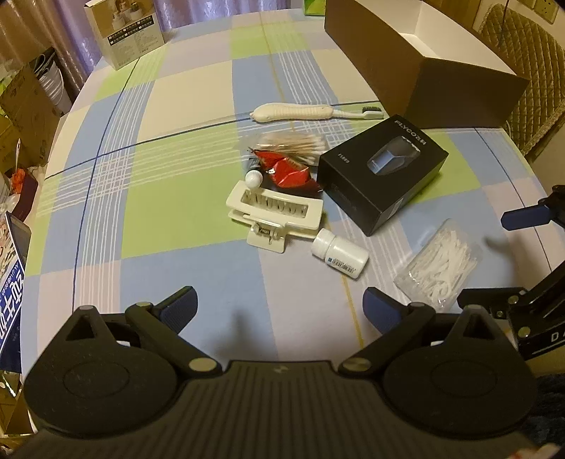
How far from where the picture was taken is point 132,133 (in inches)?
13.07

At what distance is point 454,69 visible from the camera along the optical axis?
218 mm

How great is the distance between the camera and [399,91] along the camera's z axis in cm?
28.3

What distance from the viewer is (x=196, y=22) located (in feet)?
3.62

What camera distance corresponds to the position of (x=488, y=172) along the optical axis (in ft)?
0.93

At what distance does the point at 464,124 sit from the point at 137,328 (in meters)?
0.45

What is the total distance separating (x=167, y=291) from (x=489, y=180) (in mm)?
418

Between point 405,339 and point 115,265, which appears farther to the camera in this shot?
point 115,265

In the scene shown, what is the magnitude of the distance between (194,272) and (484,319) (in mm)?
228

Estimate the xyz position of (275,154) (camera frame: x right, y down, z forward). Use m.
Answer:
(-0.005, -0.067, 0.241)

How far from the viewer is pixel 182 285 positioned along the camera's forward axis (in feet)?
0.76

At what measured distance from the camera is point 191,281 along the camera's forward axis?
0.23m

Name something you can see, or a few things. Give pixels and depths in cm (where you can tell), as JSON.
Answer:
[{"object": "white pill bottle", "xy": [338, 252], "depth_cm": 21.4}, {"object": "red wrapper", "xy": [288, 169], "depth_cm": 24.1}, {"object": "open brown cardboard box", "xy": [423, 59], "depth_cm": 21.1}, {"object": "quilted chair", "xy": [522, 53]}, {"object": "black shaver box", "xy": [382, 173], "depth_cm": 22.7}, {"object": "cream brush", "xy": [303, 112], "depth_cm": 31.9}]

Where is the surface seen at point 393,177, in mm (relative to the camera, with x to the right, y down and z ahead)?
(103, -45, 225)

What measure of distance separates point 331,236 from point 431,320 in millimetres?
143

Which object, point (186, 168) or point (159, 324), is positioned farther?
point (186, 168)

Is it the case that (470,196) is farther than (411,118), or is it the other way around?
(411,118)

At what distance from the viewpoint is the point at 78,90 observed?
108.1 centimetres
